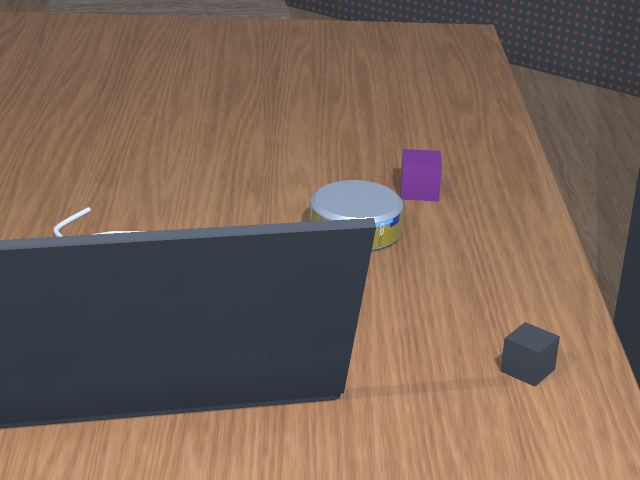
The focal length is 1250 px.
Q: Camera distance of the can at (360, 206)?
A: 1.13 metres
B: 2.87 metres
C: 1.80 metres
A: A
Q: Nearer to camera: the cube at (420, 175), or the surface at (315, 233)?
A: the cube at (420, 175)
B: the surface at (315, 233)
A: B
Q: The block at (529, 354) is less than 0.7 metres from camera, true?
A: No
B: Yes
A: A
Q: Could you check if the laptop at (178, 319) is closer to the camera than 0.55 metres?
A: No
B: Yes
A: A
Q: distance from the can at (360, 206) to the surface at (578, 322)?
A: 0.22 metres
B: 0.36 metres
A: A
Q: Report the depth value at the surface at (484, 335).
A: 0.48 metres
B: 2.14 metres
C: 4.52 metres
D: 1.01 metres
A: D
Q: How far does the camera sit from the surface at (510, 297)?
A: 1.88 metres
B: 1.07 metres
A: B
